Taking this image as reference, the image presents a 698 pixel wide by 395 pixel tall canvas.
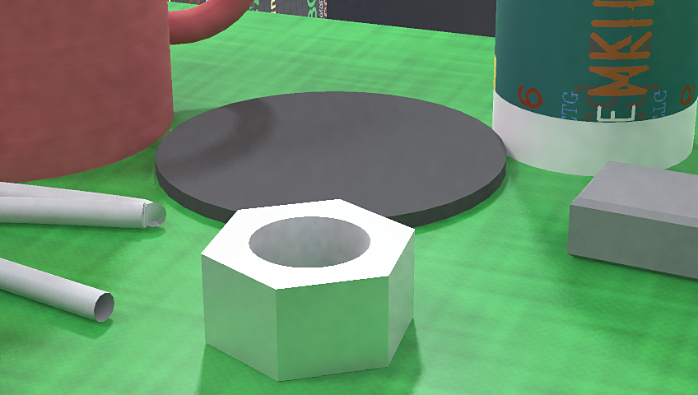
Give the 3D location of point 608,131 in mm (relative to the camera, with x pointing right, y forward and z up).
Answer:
(66, 377, 17)

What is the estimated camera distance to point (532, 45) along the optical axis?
37.7 cm

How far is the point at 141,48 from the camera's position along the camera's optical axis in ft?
1.285

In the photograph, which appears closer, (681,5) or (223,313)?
(223,313)

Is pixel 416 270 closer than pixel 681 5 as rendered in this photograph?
Yes

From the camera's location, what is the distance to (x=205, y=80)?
455 mm

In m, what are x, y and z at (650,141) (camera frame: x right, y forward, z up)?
(0.078, 0.381, 0.015)

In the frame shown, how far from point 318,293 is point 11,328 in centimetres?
7.0

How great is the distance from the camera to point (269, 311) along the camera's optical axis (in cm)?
28.2

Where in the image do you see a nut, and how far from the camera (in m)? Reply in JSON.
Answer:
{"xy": [309, 303], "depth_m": 0.282}

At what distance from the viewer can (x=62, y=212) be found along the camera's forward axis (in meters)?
0.352

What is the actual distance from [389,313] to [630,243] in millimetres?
69

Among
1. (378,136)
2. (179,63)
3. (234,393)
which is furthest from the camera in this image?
(179,63)

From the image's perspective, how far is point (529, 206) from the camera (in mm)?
365

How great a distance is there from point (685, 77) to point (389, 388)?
141mm

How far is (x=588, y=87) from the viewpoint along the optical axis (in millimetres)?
373

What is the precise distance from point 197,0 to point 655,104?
95.8 centimetres

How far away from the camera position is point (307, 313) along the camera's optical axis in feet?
0.927
